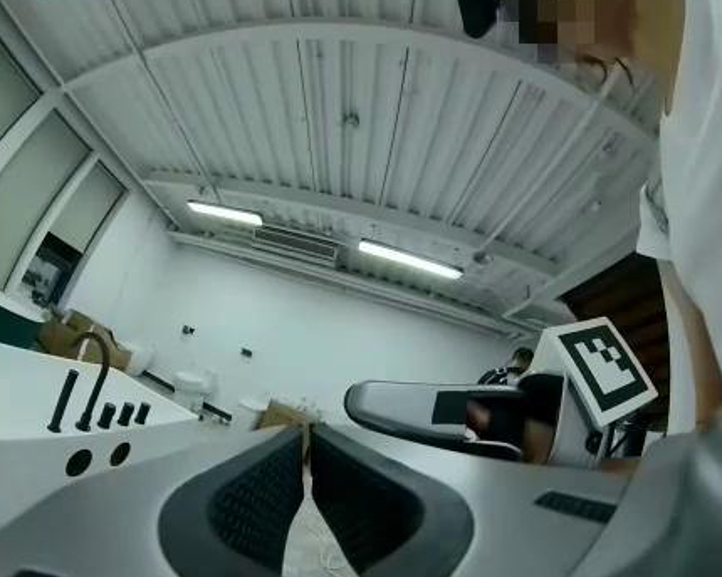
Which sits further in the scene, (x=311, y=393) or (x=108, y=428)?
(x=311, y=393)

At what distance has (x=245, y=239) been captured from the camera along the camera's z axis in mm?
3864

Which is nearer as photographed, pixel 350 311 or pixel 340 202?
pixel 340 202

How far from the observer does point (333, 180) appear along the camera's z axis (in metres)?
2.505

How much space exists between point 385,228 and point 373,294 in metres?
1.324

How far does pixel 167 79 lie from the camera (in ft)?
4.959

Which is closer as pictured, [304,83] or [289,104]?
[304,83]

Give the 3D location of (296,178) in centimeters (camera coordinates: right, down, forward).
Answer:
(-67.0, -121.9, 259.2)

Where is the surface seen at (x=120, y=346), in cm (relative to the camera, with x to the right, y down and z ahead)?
(-292.8, 71.9, 219.4)

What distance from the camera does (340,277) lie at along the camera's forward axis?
366.1 centimetres

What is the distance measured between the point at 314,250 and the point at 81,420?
3.192 m

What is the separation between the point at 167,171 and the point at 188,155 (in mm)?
698

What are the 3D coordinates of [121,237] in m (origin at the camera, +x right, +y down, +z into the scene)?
(-3.555, -0.841, 2.739)

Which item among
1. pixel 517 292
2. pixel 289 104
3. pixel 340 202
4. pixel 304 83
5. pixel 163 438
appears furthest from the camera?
pixel 517 292

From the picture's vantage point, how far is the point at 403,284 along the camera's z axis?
4235mm

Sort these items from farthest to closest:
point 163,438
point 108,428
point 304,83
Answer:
point 304,83 → point 163,438 → point 108,428

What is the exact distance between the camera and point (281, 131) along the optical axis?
2.048 metres

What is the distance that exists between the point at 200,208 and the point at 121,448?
3166 millimetres

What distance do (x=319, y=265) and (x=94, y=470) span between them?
11.289 feet

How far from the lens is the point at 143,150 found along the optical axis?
7.770ft

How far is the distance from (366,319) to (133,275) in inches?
155.35

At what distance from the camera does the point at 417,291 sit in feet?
13.148

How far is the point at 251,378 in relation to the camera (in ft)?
11.189
